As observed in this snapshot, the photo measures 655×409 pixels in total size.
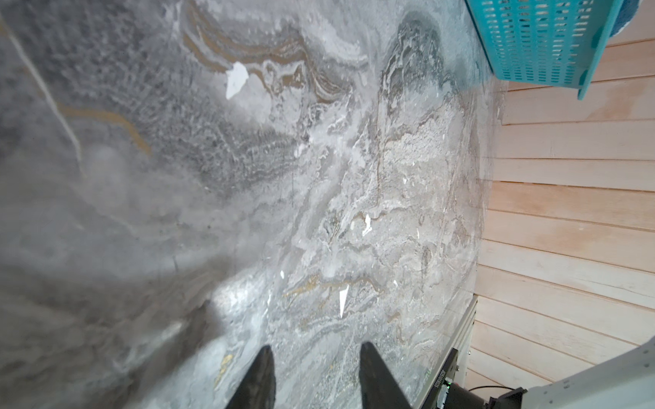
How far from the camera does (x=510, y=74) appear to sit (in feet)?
1.233

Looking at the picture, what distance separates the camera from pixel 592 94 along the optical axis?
0.520 m

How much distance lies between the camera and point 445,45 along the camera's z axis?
0.780ft

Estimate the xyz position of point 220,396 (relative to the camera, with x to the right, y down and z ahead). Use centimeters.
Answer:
(-4.5, 7.5, 10.3)

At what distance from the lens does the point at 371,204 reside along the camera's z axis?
0.579 feet

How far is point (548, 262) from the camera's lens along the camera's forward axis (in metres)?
0.590

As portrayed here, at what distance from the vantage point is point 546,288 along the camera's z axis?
600mm

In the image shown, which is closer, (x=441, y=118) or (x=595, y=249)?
(x=441, y=118)

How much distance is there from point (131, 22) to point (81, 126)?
29 millimetres

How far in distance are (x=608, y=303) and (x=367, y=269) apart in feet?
2.184

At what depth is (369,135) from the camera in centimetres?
16.2

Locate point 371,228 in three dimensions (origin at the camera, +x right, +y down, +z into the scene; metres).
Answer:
(0.031, 0.016, 0.181)

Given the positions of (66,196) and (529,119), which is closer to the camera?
(66,196)

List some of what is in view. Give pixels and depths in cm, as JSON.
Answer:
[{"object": "teal basket", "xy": [544, 28], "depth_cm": 25.6}]

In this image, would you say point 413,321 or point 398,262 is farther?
point 413,321

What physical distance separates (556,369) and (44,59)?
2.953 ft

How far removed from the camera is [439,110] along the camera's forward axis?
9.92 inches

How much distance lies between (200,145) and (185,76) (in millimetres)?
19
